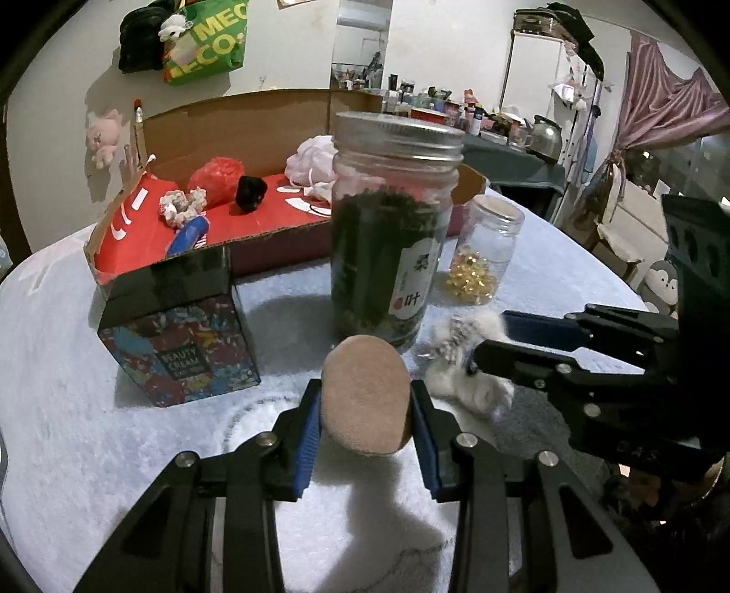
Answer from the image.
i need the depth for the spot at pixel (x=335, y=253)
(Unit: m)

0.136

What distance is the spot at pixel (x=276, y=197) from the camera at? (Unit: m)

0.308

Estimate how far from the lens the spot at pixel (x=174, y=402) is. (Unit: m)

0.122

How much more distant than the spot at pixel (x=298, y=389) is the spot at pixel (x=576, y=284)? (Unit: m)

0.114

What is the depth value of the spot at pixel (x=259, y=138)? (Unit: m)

0.325

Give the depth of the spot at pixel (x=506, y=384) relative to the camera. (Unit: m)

0.136

